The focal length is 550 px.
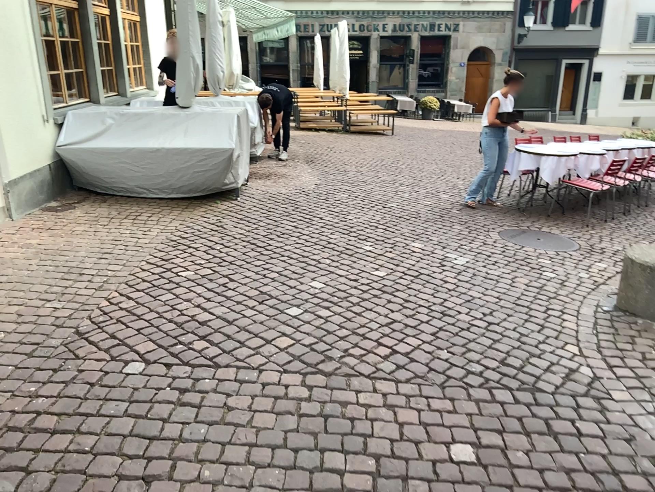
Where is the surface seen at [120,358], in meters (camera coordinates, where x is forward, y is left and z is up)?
(2.71, 1.00, -0.56)

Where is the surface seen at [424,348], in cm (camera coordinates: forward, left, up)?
(299, -56, -56)

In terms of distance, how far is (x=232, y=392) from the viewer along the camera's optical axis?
2469mm

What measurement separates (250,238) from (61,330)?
200 centimetres

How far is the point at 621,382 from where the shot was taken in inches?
111

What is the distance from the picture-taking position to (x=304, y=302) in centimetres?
349

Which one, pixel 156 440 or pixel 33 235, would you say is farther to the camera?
pixel 33 235

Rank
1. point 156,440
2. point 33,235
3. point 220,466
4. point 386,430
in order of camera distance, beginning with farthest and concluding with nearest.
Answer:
point 33,235, point 386,430, point 156,440, point 220,466

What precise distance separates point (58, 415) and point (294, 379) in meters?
1.02

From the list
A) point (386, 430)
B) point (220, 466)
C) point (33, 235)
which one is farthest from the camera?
point (33, 235)

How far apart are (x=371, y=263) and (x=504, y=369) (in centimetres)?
165

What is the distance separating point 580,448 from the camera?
2217 millimetres

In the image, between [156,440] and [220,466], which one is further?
[156,440]

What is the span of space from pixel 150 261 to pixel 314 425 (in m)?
2.28

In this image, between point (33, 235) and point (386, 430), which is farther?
point (33, 235)

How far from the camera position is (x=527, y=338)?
3232mm

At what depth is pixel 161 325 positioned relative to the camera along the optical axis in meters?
3.08

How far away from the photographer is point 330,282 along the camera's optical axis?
3.87 metres

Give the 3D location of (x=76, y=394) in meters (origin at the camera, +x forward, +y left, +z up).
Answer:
(2.40, 1.08, -0.65)

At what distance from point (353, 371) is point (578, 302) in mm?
2046

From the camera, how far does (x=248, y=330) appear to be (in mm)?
3076

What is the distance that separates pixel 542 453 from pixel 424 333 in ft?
3.55

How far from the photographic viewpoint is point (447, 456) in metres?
2.11
